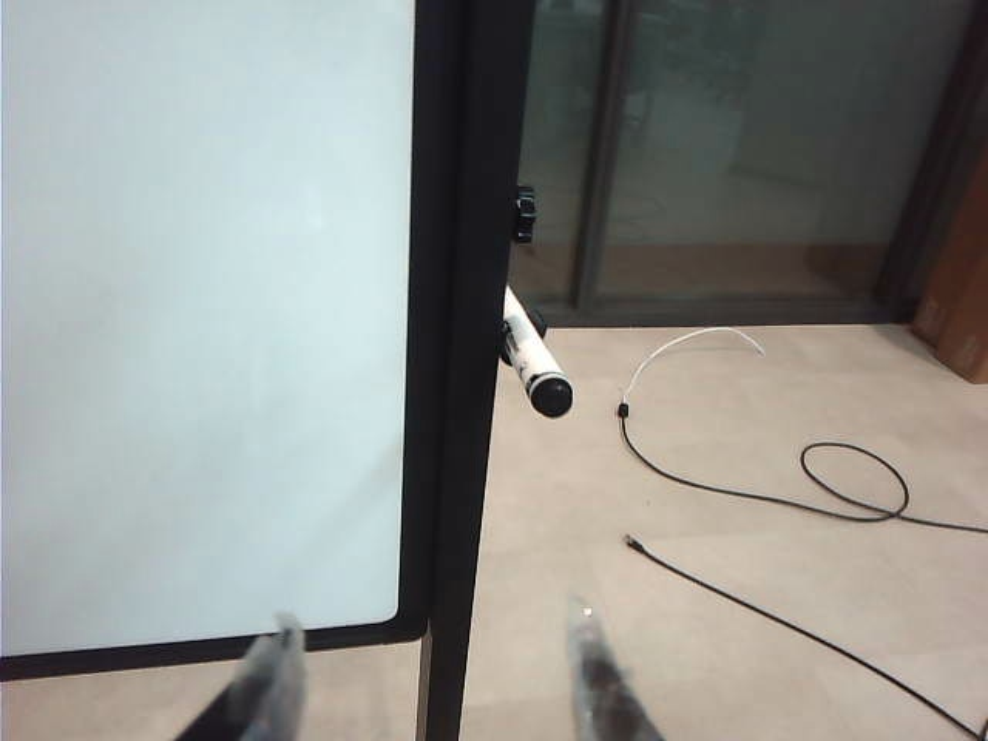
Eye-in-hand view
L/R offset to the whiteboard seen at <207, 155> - 9.4 cm left.
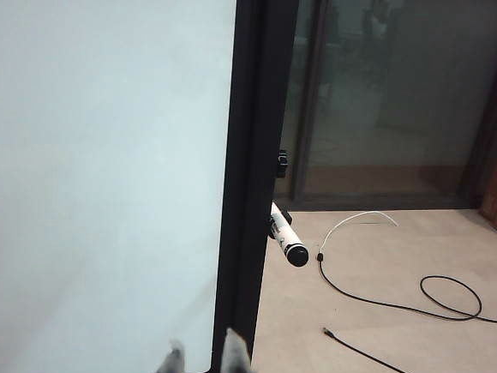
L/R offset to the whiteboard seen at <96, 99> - 8.9 cm left.
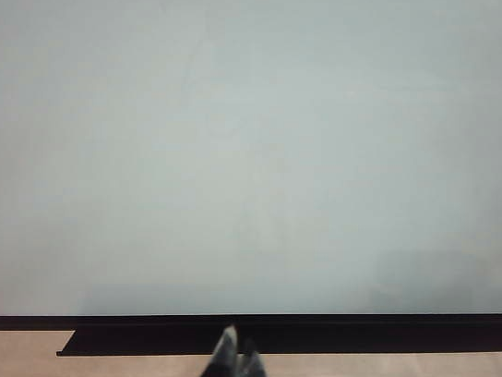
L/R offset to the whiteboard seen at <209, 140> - 7.3 cm left.
